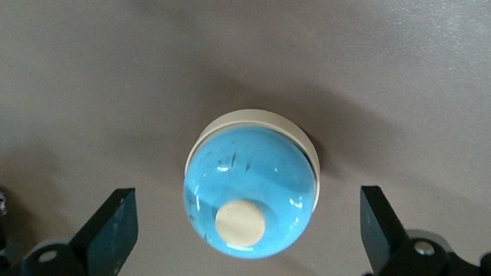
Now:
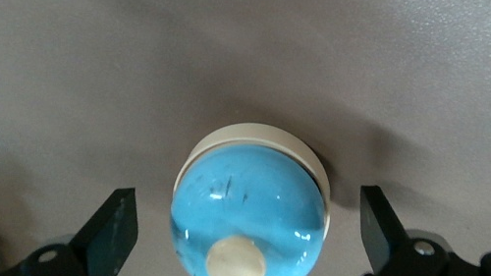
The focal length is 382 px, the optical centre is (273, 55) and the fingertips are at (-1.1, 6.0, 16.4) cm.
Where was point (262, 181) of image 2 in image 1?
[262, 155]
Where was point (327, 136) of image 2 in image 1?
[316, 119]
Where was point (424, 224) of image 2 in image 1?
[401, 195]
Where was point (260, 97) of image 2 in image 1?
[260, 87]
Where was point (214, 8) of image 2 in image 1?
[219, 10]
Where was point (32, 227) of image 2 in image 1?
[59, 203]
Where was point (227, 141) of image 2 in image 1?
[231, 124]
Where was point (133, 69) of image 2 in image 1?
[149, 63]
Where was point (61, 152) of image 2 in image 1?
[85, 137]
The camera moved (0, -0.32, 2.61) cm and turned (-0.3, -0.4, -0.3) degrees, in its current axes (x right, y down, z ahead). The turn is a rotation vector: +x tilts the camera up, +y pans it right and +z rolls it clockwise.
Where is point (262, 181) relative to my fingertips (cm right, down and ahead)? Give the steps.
Match in image 1: (262, 155)
Lens distortion: small
With the camera's turn undone = (262, 155) rotated by (0.3, 0.4, 0.3) degrees = (264, 153)
Parallax in y = 153 - 181 = -28 px
Pixels from centre = 153 - 55 = 98 px
Depth = (focal length * move down - pixels from centre * move ahead) / parallax = (382 * (-0.32) - 98 * 2.61) / (-28) = (-122.24 - 255.78) / (-28) = -378.02 / (-28) = 13.5 cm
Right of the camera = (x - centre x) * depth / focal length = (262 - 273) * 13.5 / 382 = -0.4 cm
Down from the camera = (y - centre y) * depth / focal length = (181 - 55) * 13.5 / 382 = 4.5 cm
Offset = (right, down, depth) - fingertips = (-0.4, 4.5, 13.5) - (-1.1, 6.0, 16.4) = (0.7, -1.5, -2.9) cm
Between the fingers? no
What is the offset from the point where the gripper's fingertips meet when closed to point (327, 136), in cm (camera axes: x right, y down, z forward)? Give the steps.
Match in image 1: (316, 119)
Lens distortion: small
With the camera's turn undone = (316, 119) rotated by (0.3, 0.4, 0.3) degrees = (318, 117)
Parallax in y = 117 - 136 = -19 px
Pixels from centre = 117 - 55 = 62 px
Depth = (focal length * move down - pixels from centre * move ahead) / parallax = (382 * (-0.32) - 62 * 2.61) / (-19) = (-122.24 - 161.82) / (-19) = -284.06 / (-19) = 15.0 cm
Right of the camera = (x - centre x) * depth / focal length = (327 - 273) * 15.0 / 382 = 2.1 cm
Down from the camera = (y - centre y) * depth / focal length = (136 - 55) * 15.0 / 382 = 3.2 cm
Offset = (right, down, depth) - fingertips = (2.1, 3.2, 15.0) - (-1.1, 6.0, 16.4) = (3.2, -2.8, -1.4) cm
Between the fingers? no
